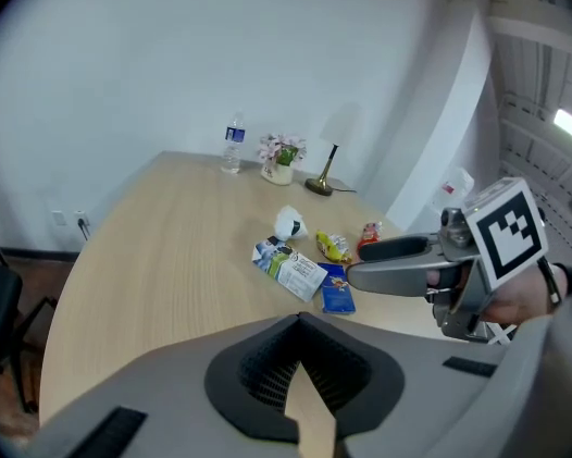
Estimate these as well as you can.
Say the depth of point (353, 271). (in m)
0.151 meters

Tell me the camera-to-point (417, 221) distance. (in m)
1.340 meters

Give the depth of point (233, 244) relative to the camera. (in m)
0.305 meters

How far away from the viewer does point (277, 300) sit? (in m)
0.237 meters

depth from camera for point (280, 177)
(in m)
0.599 meters

